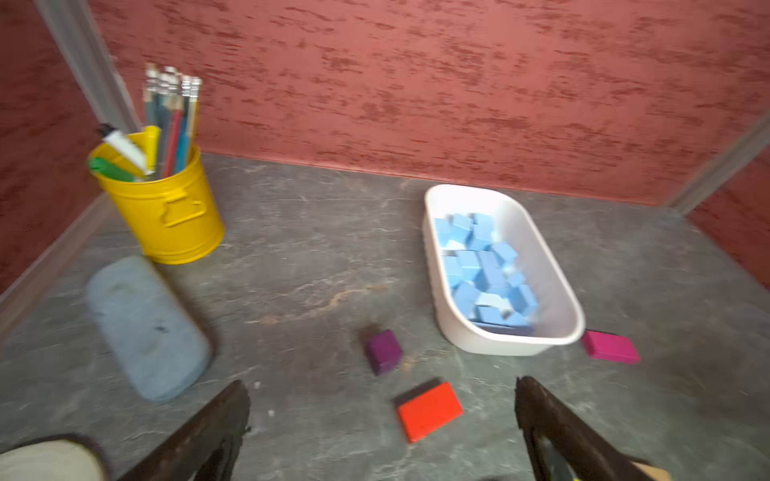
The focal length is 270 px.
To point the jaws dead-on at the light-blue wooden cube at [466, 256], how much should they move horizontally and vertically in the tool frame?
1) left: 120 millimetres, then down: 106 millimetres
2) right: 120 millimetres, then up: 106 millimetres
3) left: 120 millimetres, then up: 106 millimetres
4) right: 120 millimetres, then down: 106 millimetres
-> 4
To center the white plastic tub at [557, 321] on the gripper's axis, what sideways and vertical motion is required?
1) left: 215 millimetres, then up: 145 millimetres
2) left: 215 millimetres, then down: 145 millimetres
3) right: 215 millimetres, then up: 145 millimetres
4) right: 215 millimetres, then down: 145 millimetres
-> 4
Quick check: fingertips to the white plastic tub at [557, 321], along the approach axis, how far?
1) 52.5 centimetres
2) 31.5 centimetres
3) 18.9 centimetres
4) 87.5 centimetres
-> 3
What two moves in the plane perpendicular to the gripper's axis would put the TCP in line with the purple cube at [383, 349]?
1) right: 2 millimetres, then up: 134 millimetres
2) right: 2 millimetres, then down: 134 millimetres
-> 2
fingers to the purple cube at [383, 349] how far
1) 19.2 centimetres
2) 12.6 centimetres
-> 1
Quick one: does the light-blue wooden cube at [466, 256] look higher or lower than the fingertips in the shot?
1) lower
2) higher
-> 2
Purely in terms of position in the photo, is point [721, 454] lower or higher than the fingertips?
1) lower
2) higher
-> 1
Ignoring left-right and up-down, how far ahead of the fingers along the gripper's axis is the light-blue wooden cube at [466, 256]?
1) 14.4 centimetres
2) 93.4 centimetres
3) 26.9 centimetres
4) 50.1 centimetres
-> 3
